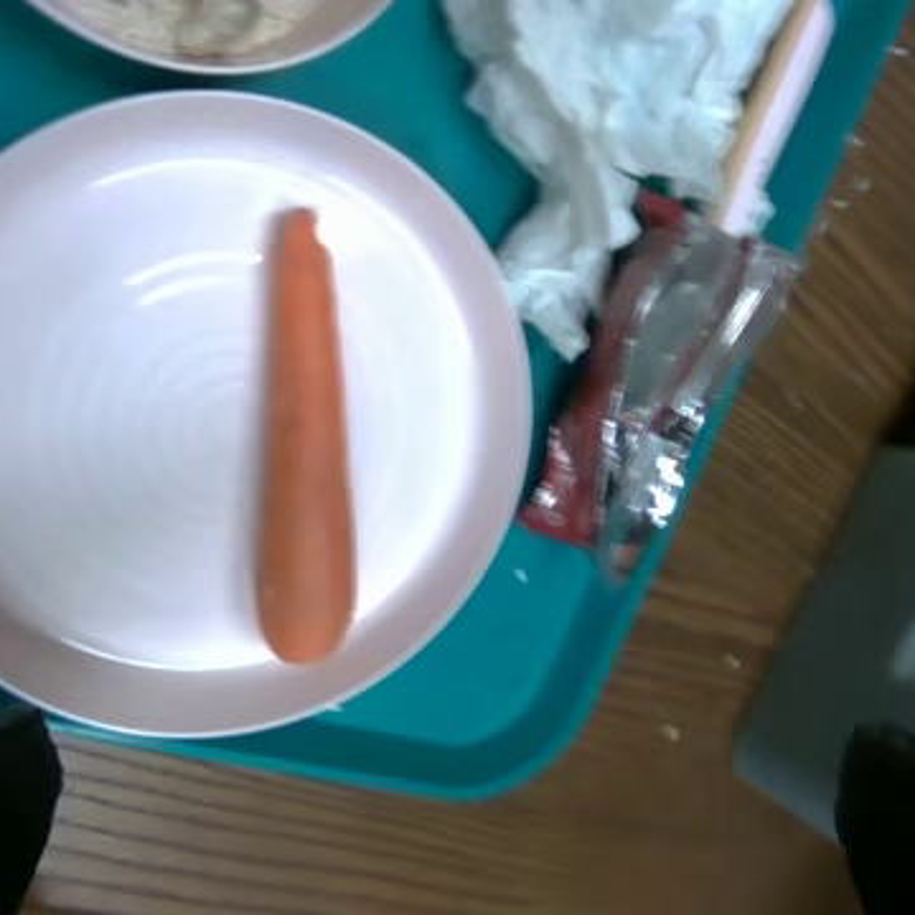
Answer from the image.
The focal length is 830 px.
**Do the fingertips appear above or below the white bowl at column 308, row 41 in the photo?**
The fingertips appear below the white bowl at column 308, row 41 in the photo.

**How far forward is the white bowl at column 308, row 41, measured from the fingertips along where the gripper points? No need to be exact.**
Looking down the gripper's axis, the fingertips are behind the white bowl at column 308, row 41 by 18 cm.

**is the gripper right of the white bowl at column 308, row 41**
Yep.

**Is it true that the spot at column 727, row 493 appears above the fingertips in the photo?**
Yep.

